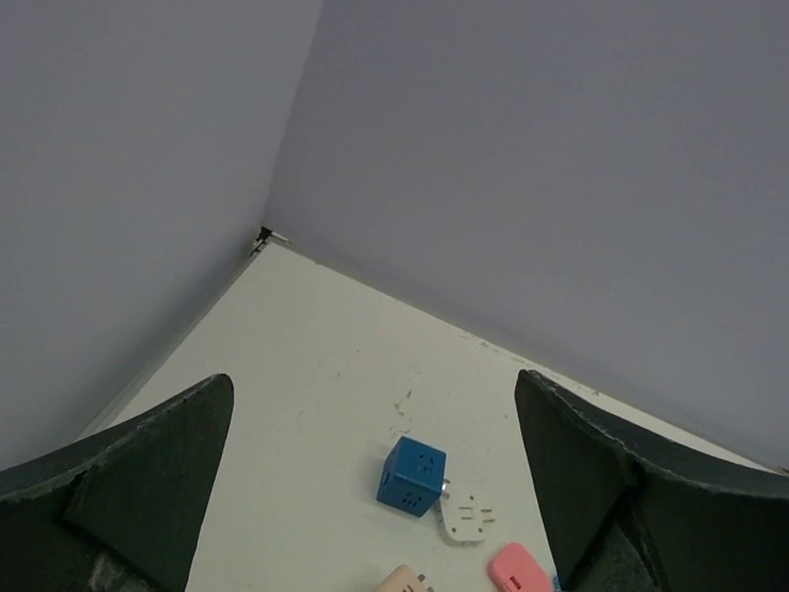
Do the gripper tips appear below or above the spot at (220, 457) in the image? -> above
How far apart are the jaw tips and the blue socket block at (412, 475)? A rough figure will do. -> approx. 42 centimeters
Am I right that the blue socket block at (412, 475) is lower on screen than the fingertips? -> yes
